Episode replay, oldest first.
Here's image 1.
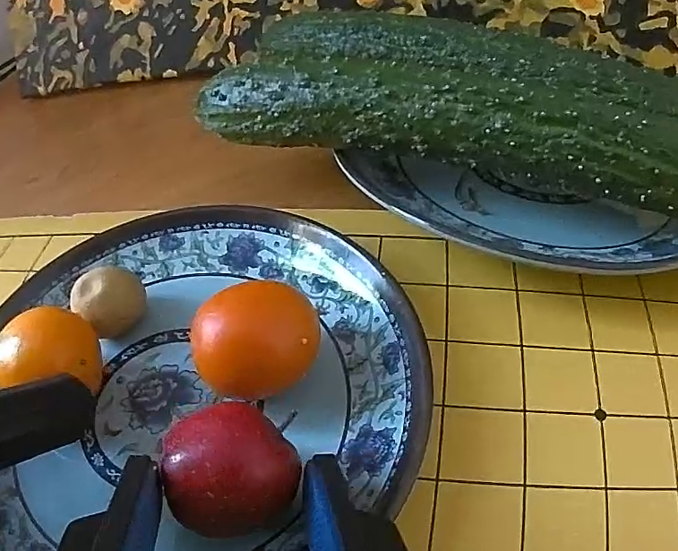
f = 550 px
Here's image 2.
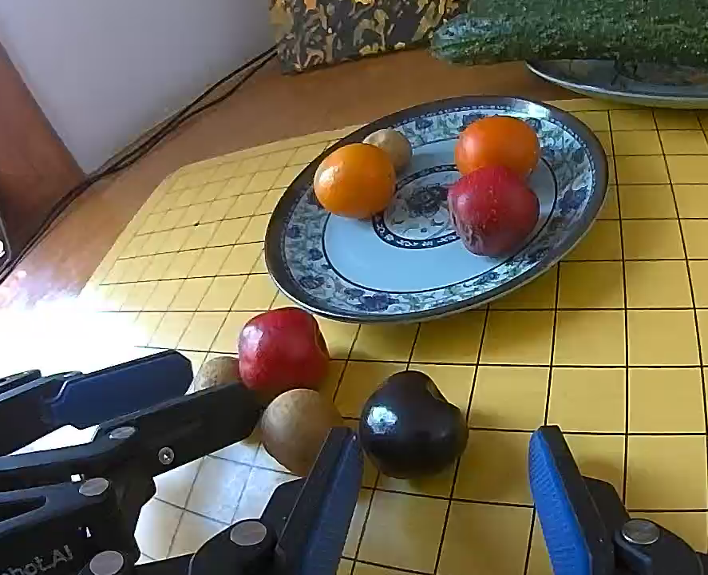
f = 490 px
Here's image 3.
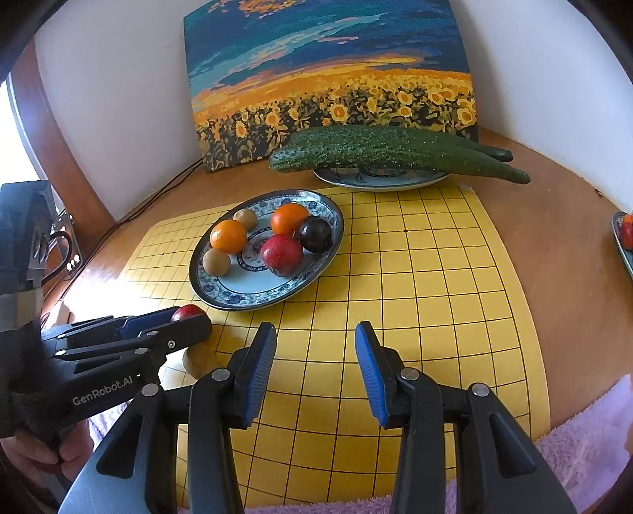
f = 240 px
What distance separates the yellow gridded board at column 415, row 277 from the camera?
Around 6.7 in.
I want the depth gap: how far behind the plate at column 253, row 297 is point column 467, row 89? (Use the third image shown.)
Around 2.5 in.
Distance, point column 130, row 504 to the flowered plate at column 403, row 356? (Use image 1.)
Around 3.2 in.
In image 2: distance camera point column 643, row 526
Around 2.8 in.
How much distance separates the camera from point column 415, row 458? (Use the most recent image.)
Around 1.7 in.
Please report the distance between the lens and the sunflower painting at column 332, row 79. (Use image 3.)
Around 11.6 in.
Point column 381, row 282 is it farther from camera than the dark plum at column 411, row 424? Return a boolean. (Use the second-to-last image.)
True
